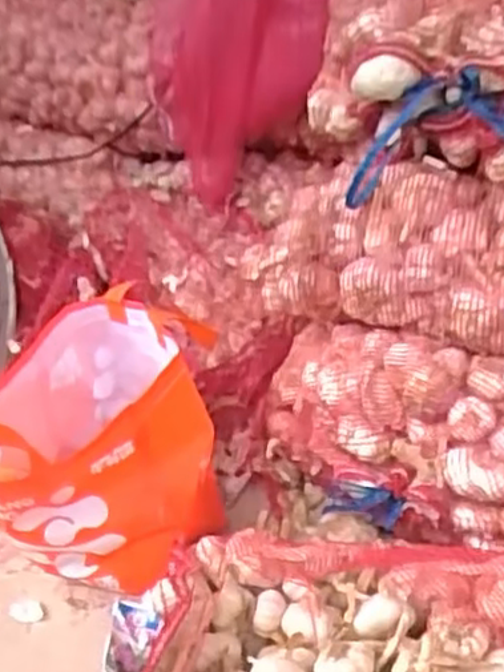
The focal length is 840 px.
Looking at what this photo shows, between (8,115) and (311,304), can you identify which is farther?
(8,115)

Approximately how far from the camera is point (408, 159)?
83.6cm

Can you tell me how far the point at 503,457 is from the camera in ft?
2.555

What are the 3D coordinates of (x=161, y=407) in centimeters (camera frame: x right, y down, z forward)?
(-8.7, 6.9, 80.1)

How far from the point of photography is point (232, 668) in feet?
2.317

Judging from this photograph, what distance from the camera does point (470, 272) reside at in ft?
2.549

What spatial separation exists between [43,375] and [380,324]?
355mm

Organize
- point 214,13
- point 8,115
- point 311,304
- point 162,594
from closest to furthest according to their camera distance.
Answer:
1. point 162,594
2. point 311,304
3. point 214,13
4. point 8,115

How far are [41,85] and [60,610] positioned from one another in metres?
0.781

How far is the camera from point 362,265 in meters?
0.821

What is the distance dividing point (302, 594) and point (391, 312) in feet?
0.903

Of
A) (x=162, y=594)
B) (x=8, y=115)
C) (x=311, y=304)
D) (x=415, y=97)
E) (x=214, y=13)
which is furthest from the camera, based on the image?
(x=8, y=115)

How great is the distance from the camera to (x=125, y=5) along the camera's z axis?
1244mm

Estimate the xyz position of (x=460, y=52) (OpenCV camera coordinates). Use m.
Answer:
(0.170, -0.230, 0.755)

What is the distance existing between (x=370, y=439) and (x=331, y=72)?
0.358 meters

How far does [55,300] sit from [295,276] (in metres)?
0.395

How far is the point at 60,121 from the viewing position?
51.39 inches

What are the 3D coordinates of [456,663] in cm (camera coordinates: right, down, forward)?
(15.6, 24.8, 62.7)

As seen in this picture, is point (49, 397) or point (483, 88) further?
point (49, 397)

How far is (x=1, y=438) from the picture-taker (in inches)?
30.78

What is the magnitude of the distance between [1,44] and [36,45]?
6.2 cm

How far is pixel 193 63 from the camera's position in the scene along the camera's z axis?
3.840ft
